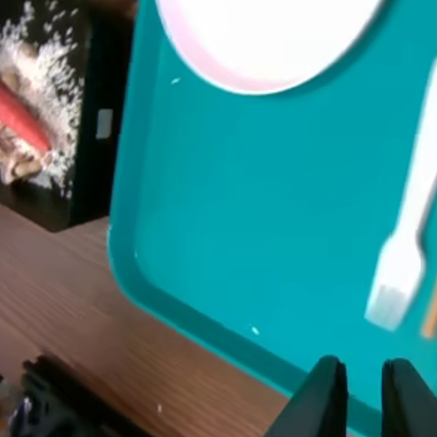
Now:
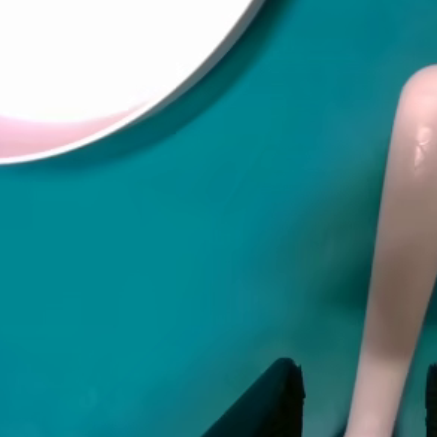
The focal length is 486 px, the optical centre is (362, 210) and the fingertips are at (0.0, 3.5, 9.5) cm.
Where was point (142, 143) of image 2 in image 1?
[318, 85]
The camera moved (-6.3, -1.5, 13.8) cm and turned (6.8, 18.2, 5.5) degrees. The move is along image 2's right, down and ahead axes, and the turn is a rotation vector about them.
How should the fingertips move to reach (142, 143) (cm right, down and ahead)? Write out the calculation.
Match in image 1: (318, 85)
Lens distortion: small
Corrected for the turn = (318, 85) rotated by (-6.8, -18.2, -5.5) degrees = (145, 150)
Shift in y = 150 - 143 = 7 px, too small to triangulate
Depth: about 15.0 cm
Right of the camera = (x - centre x) * depth / focal length = (142 - 362) * 15.0 / 486 = -6.8 cm
Down from the camera = (y - centre y) * depth / focal length = (143 - 210) * 15.0 / 486 = -2.1 cm
From the fingertips = (right, down, depth) - fingertips = (-6.8, -2.1, 15.0) - (0.0, 3.5, 9.5) = (-6.8, -5.6, 5.5) cm
If I closed now, would that point be between the fingertips? no
